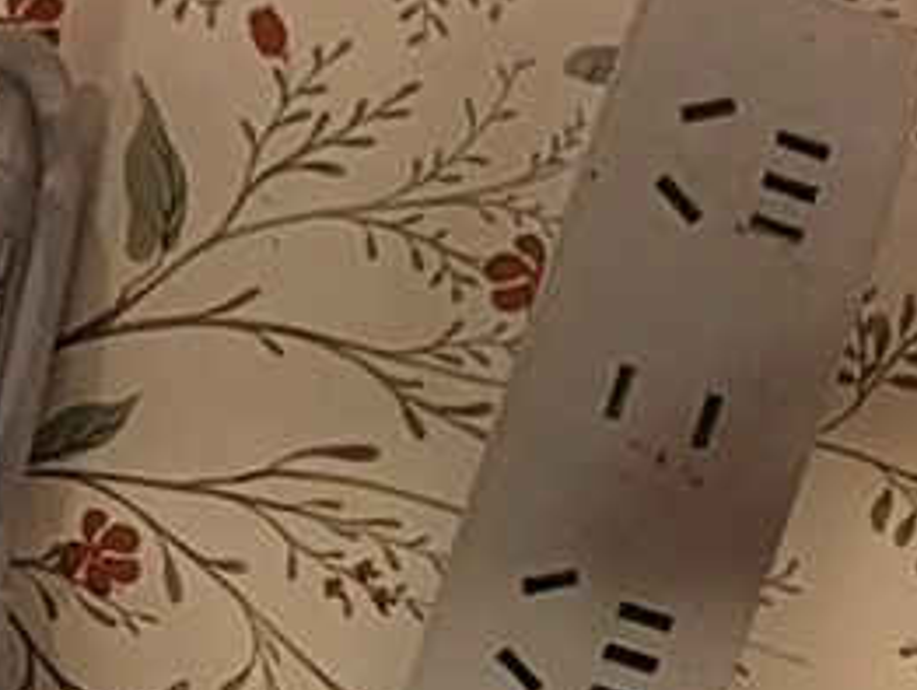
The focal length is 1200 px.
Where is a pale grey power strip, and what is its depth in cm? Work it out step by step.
Pixel: (736, 187)
Edge pixels: (480, 477), (765, 574)
Size in pixels = √((765 - 480)² + (574 - 477)²) = 301 px
Real size ≈ 4.2 cm
Distance = focal length × real size / size in pixels = 1200 × 4.2 / 301 = 16.7 cm
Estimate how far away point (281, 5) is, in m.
0.190
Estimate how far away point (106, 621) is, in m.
0.195
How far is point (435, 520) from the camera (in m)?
0.194
